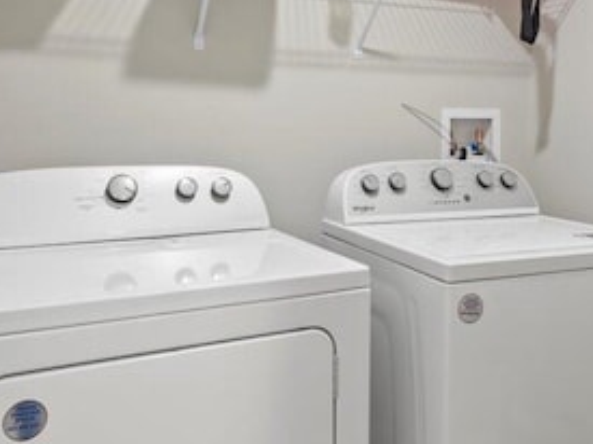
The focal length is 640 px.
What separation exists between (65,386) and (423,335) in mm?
684

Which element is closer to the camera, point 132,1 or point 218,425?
point 218,425

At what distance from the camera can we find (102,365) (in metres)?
1.12

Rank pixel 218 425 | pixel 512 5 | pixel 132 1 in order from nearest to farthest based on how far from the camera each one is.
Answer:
pixel 218 425 → pixel 132 1 → pixel 512 5

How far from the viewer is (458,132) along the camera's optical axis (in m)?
2.26

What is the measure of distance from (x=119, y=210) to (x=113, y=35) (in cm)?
53

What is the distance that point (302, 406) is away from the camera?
4.12ft

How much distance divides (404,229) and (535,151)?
867 millimetres

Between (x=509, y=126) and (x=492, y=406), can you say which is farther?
(x=509, y=126)

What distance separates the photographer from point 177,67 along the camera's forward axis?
1.92 meters

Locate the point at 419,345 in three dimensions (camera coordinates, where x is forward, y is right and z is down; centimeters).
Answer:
(138, 27, 26)

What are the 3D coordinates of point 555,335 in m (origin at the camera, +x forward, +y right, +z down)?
(1.37, 0.56, 0.24)

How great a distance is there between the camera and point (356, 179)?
6.17 feet

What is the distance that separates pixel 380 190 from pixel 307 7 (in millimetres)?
653

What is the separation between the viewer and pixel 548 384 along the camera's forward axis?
4.52 ft

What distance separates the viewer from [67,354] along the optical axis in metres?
1.10

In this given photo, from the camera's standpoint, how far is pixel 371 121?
2148 millimetres

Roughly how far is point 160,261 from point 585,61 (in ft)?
5.21

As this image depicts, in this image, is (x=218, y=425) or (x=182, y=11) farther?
(x=182, y=11)

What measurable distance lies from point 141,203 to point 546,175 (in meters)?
1.46

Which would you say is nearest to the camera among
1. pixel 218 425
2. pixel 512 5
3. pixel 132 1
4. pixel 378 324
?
pixel 218 425

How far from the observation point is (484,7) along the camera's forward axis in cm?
224

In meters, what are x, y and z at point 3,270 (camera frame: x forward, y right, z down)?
(1.39, -0.58, 0.09)
